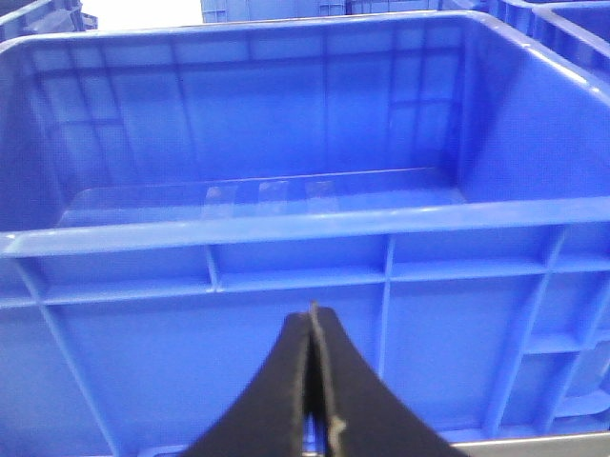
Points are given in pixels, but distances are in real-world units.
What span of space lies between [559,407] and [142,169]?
0.394 meters

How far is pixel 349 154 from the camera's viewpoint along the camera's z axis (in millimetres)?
465

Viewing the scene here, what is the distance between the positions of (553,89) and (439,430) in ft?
0.676

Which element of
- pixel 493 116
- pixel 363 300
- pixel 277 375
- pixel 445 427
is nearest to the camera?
pixel 277 375

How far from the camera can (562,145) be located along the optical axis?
27.3 centimetres

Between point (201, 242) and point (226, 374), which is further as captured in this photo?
point (226, 374)

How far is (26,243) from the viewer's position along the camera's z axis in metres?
0.164

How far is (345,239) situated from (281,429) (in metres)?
0.106

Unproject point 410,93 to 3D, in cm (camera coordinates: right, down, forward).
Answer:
(9.4, -11.6, 43.4)

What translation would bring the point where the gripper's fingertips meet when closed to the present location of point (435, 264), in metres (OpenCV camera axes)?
(0.047, -0.014, 0.061)

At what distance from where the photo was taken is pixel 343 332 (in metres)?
0.100

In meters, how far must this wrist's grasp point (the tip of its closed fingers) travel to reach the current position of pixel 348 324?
0.082

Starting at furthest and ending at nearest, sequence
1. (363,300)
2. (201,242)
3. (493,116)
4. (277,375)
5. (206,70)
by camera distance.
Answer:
(206,70) → (493,116) → (363,300) → (201,242) → (277,375)

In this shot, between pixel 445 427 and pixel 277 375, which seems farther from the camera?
pixel 445 427

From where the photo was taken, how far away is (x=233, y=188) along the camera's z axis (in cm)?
46.4

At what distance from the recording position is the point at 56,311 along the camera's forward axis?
0.605 feet

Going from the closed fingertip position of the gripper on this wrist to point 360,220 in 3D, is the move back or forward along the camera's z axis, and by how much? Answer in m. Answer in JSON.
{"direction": "forward", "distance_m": 0.047}

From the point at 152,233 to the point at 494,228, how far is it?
0.390 ft

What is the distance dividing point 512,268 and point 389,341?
0.197 ft

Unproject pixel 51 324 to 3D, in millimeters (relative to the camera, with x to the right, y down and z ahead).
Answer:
(-101, 41, 185)

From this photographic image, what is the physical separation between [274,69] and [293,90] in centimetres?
2.6

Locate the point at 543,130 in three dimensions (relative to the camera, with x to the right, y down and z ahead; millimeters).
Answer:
(146, -55, 293)

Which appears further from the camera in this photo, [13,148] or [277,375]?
[13,148]

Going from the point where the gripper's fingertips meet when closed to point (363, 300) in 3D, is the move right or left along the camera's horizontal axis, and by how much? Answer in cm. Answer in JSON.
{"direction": "right", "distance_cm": 2.1}

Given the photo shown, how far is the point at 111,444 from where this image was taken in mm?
230

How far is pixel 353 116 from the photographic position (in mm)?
443

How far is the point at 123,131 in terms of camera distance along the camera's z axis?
440 mm
